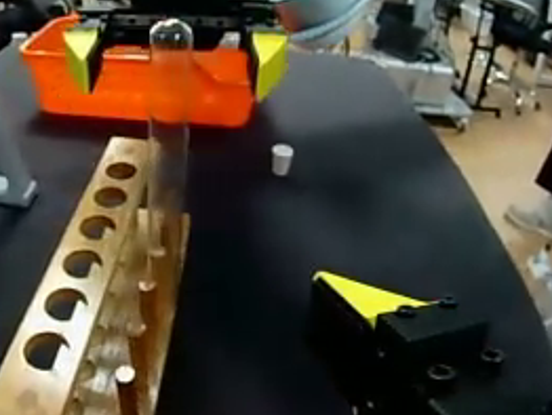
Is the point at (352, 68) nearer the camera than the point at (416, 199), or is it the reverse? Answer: the point at (416, 199)
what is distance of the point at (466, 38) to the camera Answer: 144.8in
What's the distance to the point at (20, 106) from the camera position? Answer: 19.7in
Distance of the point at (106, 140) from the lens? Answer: 18.6in
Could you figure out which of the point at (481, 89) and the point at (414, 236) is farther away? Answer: the point at (481, 89)
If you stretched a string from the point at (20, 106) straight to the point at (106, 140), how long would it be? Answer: 5.9in
